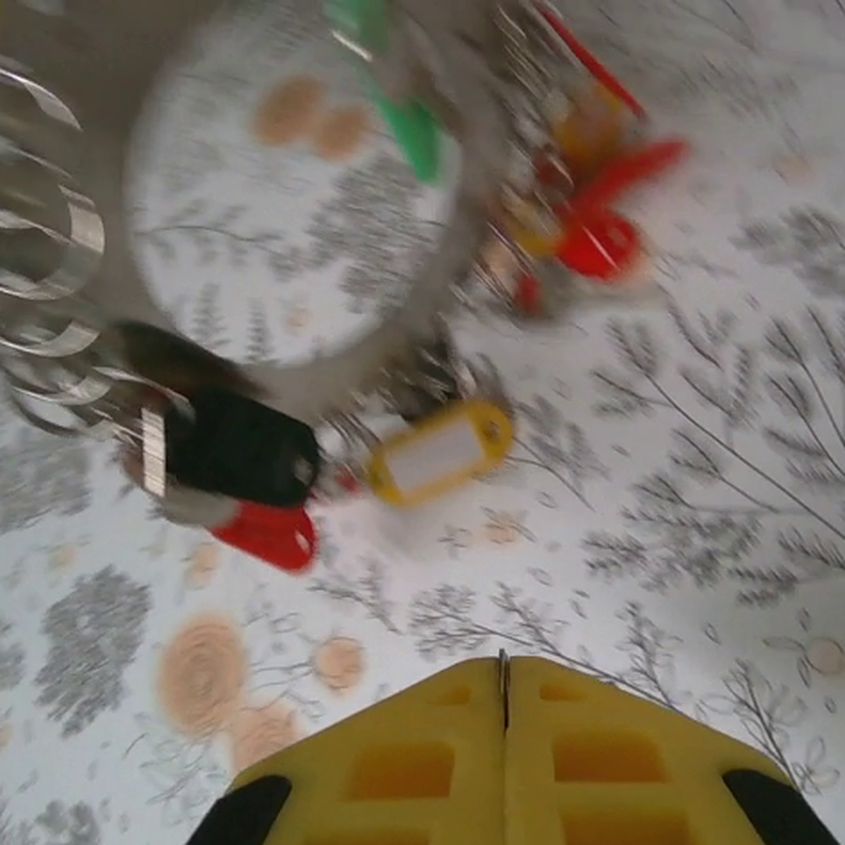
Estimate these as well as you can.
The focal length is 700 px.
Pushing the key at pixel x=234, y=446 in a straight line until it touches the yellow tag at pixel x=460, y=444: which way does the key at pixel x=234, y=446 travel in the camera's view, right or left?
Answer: right
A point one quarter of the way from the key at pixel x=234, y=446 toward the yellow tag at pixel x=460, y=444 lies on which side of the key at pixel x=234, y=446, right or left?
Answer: right
